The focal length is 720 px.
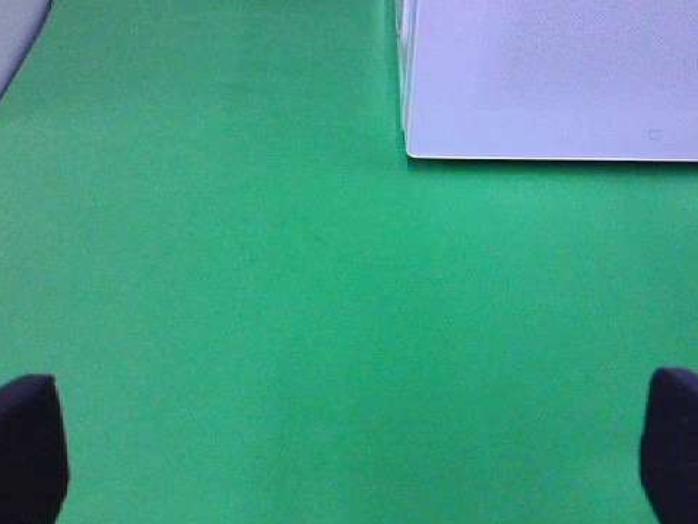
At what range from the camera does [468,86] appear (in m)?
0.457

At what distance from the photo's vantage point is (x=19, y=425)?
106mm

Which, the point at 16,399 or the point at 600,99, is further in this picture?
the point at 600,99

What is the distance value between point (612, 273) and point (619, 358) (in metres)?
0.062

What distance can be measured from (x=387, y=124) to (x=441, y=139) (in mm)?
73

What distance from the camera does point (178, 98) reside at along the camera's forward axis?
1.892ft

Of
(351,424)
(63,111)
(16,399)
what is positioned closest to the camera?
(16,399)

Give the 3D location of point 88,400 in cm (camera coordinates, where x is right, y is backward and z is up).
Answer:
(-14.4, -40.5, -7.6)

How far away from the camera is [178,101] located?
574mm

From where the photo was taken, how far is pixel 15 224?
1.616 ft

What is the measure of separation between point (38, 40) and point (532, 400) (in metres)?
0.518

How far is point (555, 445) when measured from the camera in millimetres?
379

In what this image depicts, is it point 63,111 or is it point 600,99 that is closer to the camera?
point 600,99

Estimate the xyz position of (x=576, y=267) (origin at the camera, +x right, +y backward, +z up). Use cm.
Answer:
(14.3, -45.4, -0.4)

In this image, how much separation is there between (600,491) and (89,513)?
25.3 cm

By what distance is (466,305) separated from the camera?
0.438m

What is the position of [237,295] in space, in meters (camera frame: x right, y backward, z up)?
(-0.069, -0.448, -0.021)

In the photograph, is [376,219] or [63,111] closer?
[376,219]

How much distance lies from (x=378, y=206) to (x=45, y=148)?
0.256 meters

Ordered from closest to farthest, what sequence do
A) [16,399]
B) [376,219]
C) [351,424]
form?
[16,399], [351,424], [376,219]

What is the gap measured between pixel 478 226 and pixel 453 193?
3.5 centimetres

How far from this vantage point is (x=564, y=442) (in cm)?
38.0

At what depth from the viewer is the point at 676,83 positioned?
45.4 centimetres
